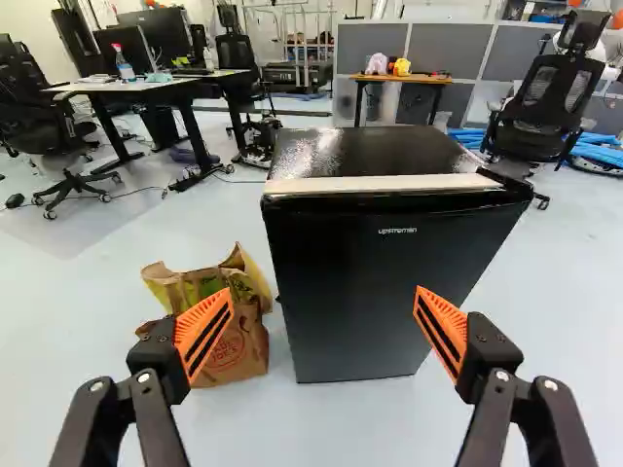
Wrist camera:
Give the depth of the surface at (x=216, y=287) relative to the camera. Round it.
around 39 in
Could you estimate how far the surface at (x=421, y=72) is from the camera? Round it.
around 97 in
Guess how far the surface at (x=532, y=145) is from the lens. Round it.
around 63 in
need distance the surface at (x=503, y=434) to the surface at (x=216, y=287)
Round it.
around 41 in
Tell me the distance between the surface at (x=500, y=452) and the surface at (x=532, y=145). Round it.
around 87 in
What's the distance to the surface at (x=503, y=434) from the camera position? Round it.
around 3 in
the depth at the surface at (x=86, y=378)? Round it.
around 34 in
So which is further, the surface at (x=500, y=452) or the surface at (x=302, y=101)?
the surface at (x=302, y=101)
